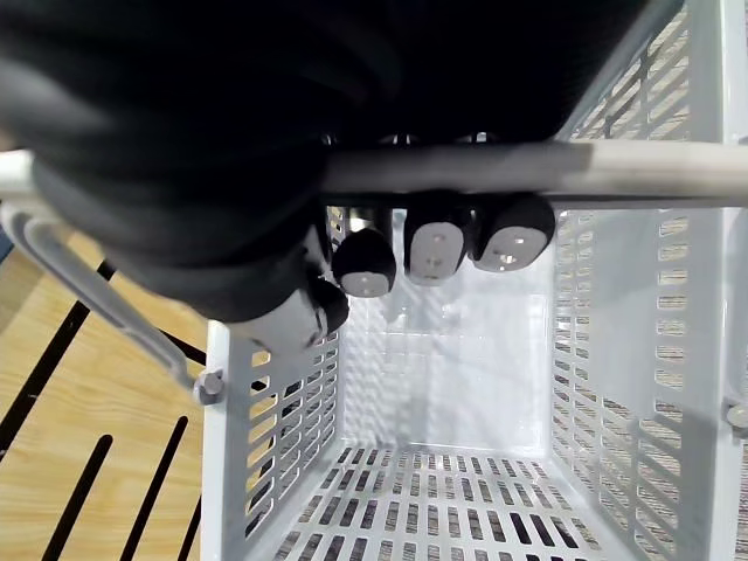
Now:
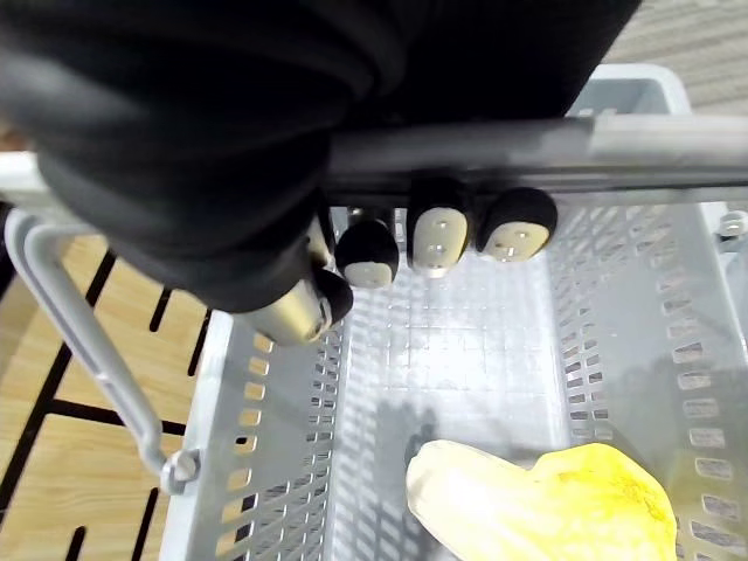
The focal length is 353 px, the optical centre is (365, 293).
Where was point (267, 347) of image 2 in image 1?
hidden
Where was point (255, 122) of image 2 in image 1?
on the gripper
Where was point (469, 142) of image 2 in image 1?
moved
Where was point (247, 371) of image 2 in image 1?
hidden
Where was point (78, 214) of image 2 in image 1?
on the gripper
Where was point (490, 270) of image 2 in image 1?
hidden
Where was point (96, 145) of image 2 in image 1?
on the gripper
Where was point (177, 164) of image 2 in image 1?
on the gripper
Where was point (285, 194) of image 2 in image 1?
on the gripper
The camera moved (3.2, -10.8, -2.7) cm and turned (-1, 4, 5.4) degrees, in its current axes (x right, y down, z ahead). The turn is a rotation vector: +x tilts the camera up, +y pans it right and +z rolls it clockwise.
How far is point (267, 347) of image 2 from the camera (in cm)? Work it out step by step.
Same point in image 1: hidden, so can't triangulate
Depth by eye ≈ 21.5 cm
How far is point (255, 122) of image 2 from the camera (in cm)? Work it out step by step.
Same point in image 1: it moves with the camera, so can't triangulate
Depth by eye ≈ 4.7 cm
